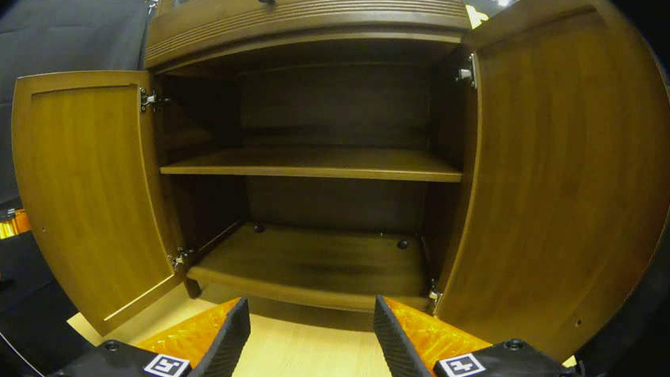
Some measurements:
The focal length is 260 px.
Query: Need to know the nearer one: the point at 317,22 or the point at 344,297.
Result: the point at 317,22
Query: Need to know the nearer one: the point at 254,249 or the point at 284,18.
Result: the point at 284,18
Query: Need to know the nearer one: the point at 307,155 or the point at 267,49.
Result: the point at 267,49
Query: How far into the scene is the point at 182,136, counting from the camera?
Result: approximately 45 cm
Query: How far does the point at 317,22 sit from the point at 307,155?
Result: approximately 27 cm
